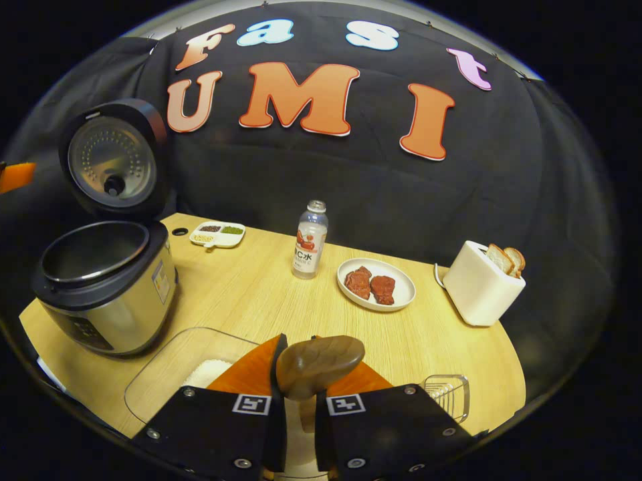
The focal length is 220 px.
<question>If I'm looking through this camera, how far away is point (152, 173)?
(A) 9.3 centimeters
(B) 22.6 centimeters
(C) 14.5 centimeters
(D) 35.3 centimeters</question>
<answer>(B) 22.6 centimeters</answer>
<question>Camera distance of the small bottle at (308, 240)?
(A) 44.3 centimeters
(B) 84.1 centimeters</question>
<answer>(A) 44.3 centimeters</answer>
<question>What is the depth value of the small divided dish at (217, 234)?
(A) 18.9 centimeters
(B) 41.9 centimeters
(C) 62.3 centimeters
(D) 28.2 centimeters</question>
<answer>(C) 62.3 centimeters</answer>
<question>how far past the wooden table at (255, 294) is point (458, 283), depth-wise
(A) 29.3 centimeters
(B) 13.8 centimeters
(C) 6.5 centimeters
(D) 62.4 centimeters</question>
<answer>(C) 6.5 centimeters</answer>
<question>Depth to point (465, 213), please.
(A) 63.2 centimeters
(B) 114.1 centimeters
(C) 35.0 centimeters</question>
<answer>(A) 63.2 centimeters</answer>
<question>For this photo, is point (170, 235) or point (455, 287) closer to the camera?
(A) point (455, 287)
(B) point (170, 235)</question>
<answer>(A) point (455, 287)</answer>
